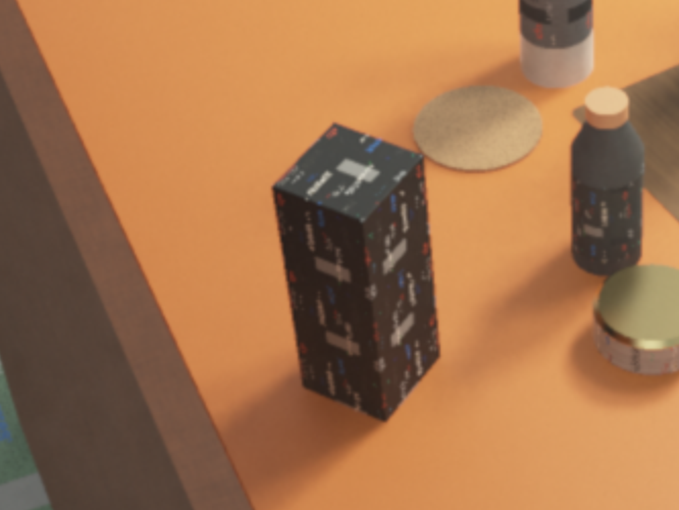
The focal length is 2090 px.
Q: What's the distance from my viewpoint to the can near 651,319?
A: From the lens, the can near 651,319 is about 1.45 m away.
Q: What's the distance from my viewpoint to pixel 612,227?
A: From the lens, pixel 612,227 is about 1.50 m away.
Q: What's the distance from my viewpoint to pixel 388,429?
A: From the lens, pixel 388,429 is about 1.45 m away.
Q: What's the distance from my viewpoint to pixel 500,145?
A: From the lens, pixel 500,145 is about 1.64 m away.
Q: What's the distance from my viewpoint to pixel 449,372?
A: From the lens, pixel 449,372 is about 1.48 m away.
